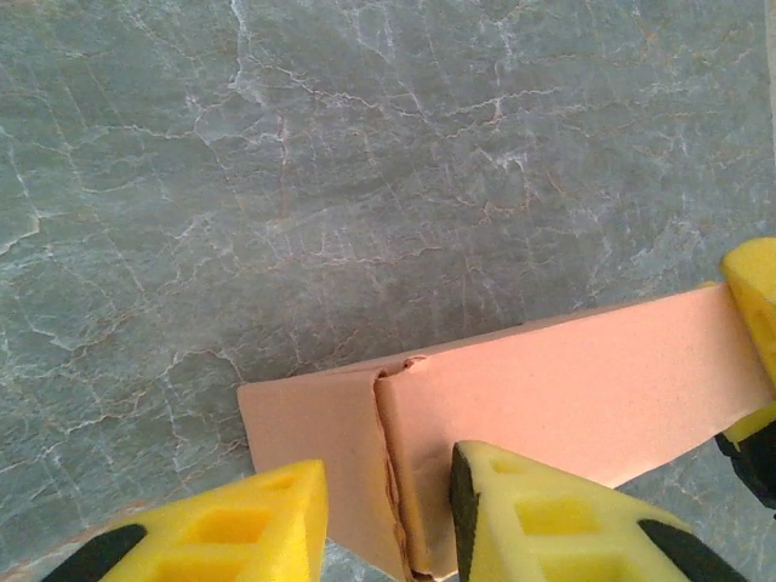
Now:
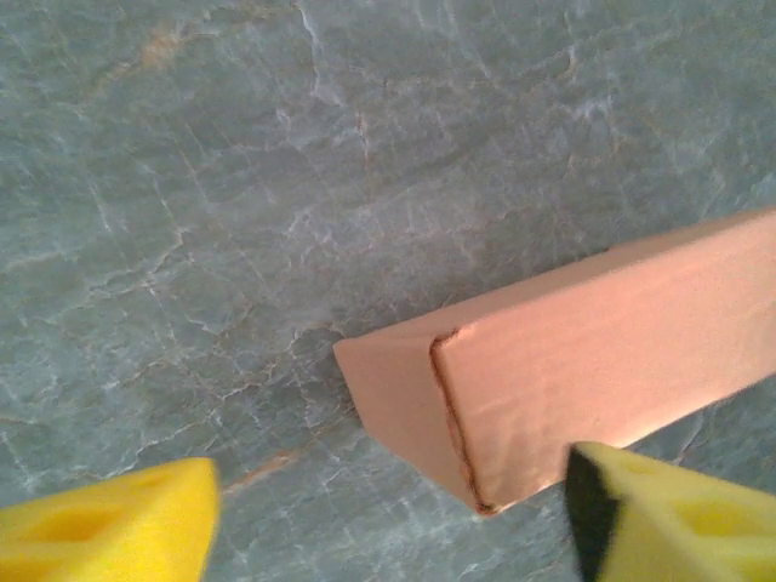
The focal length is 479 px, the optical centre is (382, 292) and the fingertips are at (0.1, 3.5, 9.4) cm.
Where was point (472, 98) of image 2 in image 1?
[401, 128]
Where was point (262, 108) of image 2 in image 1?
[168, 89]
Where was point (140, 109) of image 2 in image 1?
[2, 54]
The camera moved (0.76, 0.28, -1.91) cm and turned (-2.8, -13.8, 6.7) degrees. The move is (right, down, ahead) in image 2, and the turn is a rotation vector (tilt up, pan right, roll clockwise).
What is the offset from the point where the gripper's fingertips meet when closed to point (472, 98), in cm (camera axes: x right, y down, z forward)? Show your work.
In image 1: (401, 128)
Lens distortion: small
Without the rotation = (401, 128) rotated by (2.8, 13.8, -6.7) degrees = (499, 87)
Parallax in x = 499 - 472 = 27 px
Pixels from centre = 499 - 382 = 117 px
Depth = (focal length · move right - pixels from centre · move ahead) / parallax = (479 · 0.76 - 117 · (-1.91)) / 27 = (364.04 - (-223.47)) / 27 = 587.51 / 27 = 21.8 cm
Right of the camera = (x - centre x) · depth / focal length = (472 - 382) · 21.8 / 479 = 4.1 cm
Down from the camera = (y - centre y) · depth / focal length = (98 - 292) · 21.8 / 479 = -8.8 cm
Offset = (right, down, depth) - fingertips = (4.1, -8.8, 21.8) - (0.1, 3.5, 9.4) = (4.0, -12.3, 12.4) cm
Between the fingers? no
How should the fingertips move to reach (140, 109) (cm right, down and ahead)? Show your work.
In image 1: (2, 54)
Lens distortion: small
Without the rotation = (2, 54) rotated by (2.8, 13.8, -6.7) degrees = (135, 96)
Parallax in y = 96 - 109 = -13 px
Pixels from centre = 96 - 292 = -196 px
Depth = (focal length · move down - pixels from centre · move ahead) / parallax = (479 · 0.28 - (-196) · (-1.91)) / (-13) = (134.12 - 374.36) / (-13) = -240.24 / (-13) = 18.5 cm
Right of the camera ≈ -9.5 cm
Down from the camera ≈ -7.1 cm
Offset = (right, down, depth) - fingertips = (-9.5, -7.1, 18.5) - (0.1, 3.5, 9.4) = (-9.6, -10.6, 9.1) cm
Between the fingers? no
